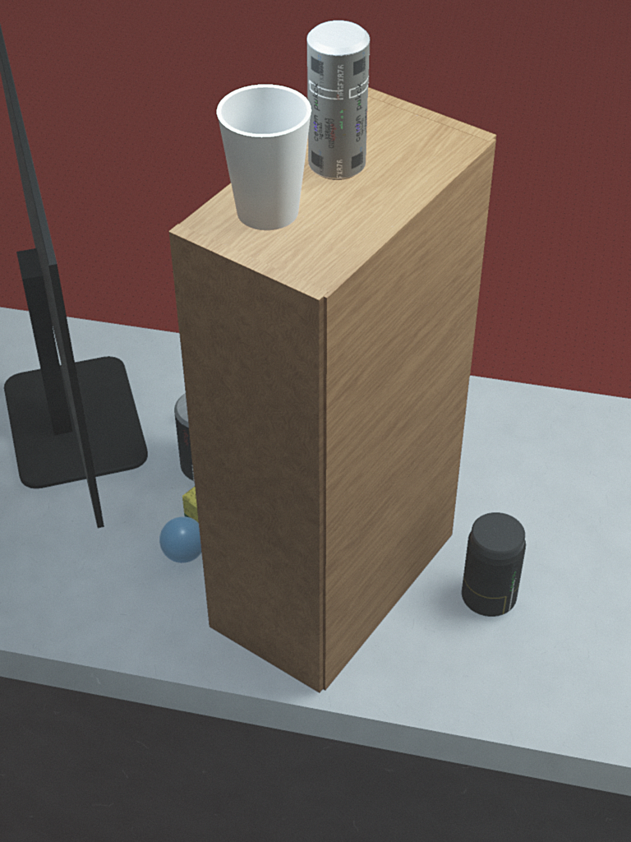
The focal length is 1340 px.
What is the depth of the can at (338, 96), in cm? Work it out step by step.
Physical span ≈ 13.9 cm
Opposite edges: (338, 20), (338, 179)
Span in the image = 179 - 20 = 159 px
Depth = focal length * physical span / span in the image = 1340 * 13.9 / 159 = 117.1 cm
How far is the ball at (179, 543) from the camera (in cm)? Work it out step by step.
Physical span ≈ 5.5 cm
Opposite edges: (177, 517), (182, 562)
Span in the image = sqrt((182 - 177)^2 + (562 - 517)^2) = 45 px
Depth = focal length * physical span / span in the image = 1340 * 5.5 / 45 = 163.8 cm
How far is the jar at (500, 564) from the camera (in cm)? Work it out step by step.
Physical span ≈ 6.6 cm
Opposite edges: (465, 560), (522, 567)
Span in the image = sqrt((522 - 465)^2 + (567 - 560)^2) = 57 px
Depth = focal length * physical span / span in the image = 1340 * 6.6 / 57 = 155.2 cm
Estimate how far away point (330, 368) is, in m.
1.17
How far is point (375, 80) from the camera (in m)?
4.05
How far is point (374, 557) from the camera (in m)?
1.47
